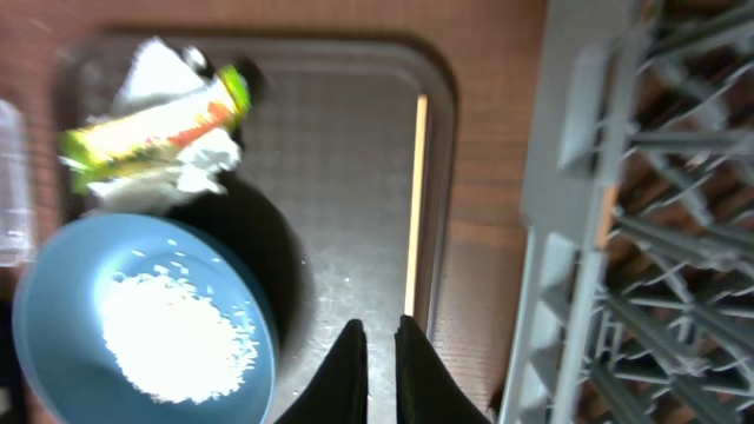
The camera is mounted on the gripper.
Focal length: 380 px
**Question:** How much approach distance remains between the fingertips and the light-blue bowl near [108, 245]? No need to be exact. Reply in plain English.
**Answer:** Around 181 mm forward.

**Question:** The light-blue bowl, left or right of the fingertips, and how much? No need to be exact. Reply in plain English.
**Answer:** Around 205 mm left.

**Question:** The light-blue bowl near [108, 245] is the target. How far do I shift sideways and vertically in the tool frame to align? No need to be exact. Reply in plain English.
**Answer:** Move the gripper 205 mm left and 75 mm down.

